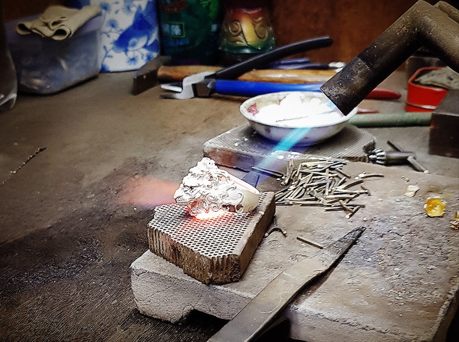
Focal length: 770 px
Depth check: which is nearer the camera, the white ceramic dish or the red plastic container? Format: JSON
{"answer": "white ceramic dish"}
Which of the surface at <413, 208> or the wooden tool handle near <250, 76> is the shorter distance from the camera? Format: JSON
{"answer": "surface at <413, 208>"}
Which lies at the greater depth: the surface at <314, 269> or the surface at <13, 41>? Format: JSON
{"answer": "surface at <13, 41>"}
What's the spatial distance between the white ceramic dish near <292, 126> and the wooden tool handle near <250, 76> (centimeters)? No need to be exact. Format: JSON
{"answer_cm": 19}
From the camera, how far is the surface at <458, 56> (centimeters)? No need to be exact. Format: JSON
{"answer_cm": 36}
